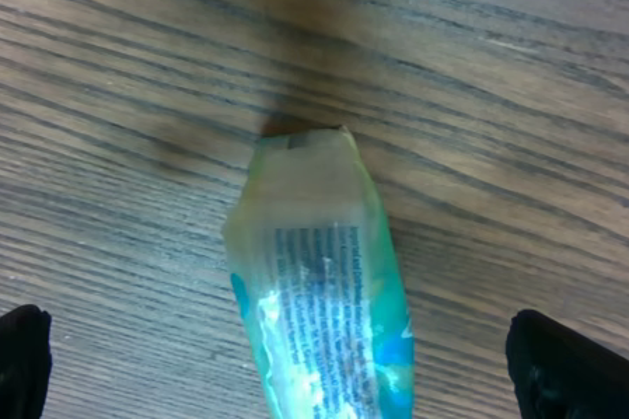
The separation between the fingertips and the teal packet at [317, 286] measures 18 mm.
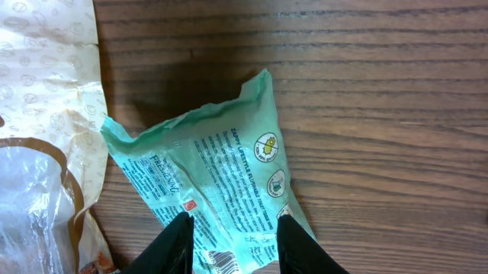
The separation between the fingertips and the packet at [203, 166] measures 30 mm.
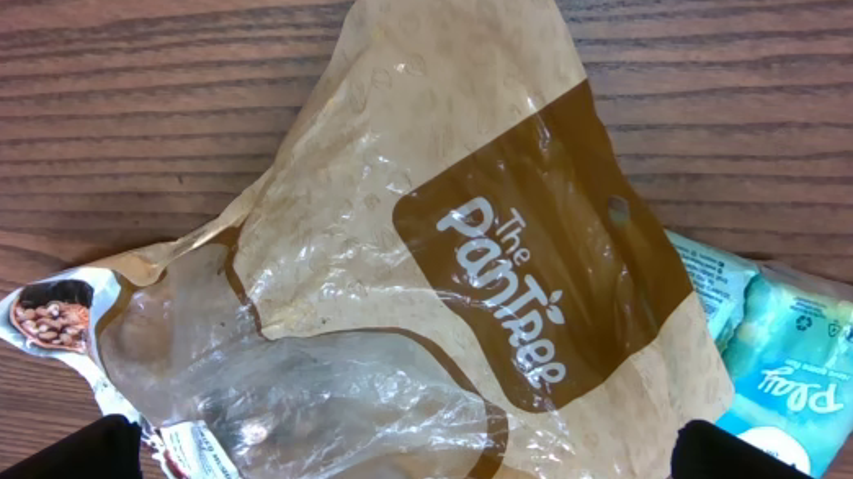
The separation between the fingertips and the brown packet at [419, 326] measures 48 mm.
